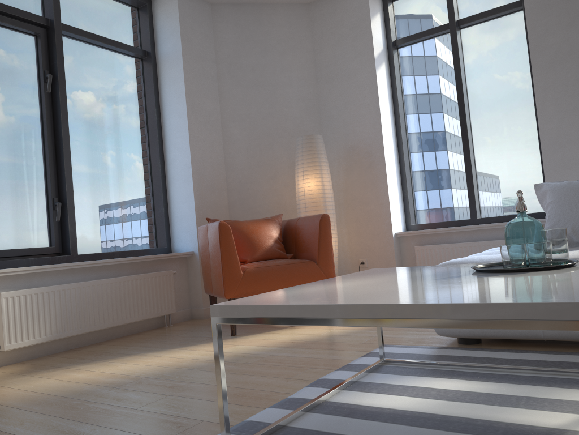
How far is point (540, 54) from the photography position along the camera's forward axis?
3.91 m

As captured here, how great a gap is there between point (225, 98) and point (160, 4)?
1.03m

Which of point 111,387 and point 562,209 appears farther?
point 562,209

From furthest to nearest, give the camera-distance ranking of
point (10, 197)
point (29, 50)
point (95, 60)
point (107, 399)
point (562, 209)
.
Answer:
point (95, 60), point (29, 50), point (10, 197), point (562, 209), point (107, 399)

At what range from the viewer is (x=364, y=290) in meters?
1.43

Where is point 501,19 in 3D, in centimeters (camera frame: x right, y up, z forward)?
(191, 178, 451)

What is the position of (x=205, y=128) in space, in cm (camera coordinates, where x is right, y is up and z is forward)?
(-78, 82, 467)

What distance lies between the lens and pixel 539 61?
154 inches

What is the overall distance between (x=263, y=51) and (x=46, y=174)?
237 centimetres

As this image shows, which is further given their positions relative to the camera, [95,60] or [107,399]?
[95,60]

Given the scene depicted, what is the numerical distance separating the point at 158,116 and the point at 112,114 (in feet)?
1.40

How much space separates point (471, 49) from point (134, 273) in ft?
11.9

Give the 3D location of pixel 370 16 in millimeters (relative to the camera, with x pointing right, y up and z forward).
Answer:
(759, 1889, 4725)

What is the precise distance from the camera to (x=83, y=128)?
414 centimetres

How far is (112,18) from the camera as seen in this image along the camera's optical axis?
4.50 meters

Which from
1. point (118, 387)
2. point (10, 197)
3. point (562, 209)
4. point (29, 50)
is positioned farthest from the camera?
point (29, 50)

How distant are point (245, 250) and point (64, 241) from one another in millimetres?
1397

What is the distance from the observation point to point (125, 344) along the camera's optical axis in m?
3.52

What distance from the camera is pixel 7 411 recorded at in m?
2.13

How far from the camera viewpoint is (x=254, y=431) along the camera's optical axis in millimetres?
1598

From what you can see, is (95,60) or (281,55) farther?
(281,55)

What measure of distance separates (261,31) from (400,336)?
3.42m

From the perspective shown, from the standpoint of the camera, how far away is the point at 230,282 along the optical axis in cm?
342
